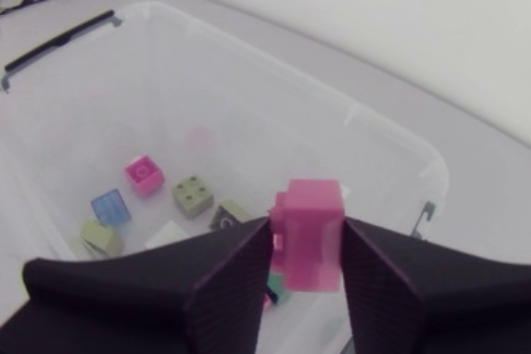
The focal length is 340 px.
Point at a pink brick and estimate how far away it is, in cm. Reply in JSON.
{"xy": [311, 206], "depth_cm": 10.1}
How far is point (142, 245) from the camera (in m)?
0.284
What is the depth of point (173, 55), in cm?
26.5
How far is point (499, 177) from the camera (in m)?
0.434
